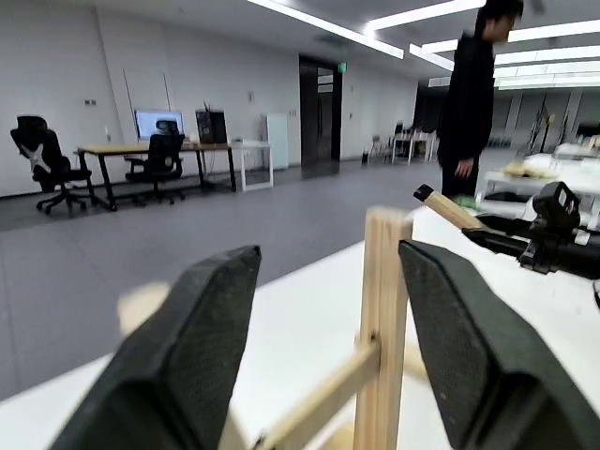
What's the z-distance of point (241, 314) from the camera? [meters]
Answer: 0.082 m
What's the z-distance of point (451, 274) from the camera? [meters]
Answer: 0.068 m
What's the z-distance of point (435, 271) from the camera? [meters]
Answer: 0.072 m
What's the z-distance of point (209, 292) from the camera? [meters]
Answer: 0.066 m
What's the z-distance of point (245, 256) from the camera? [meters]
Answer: 0.089 m
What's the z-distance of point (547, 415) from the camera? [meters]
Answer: 0.049 m
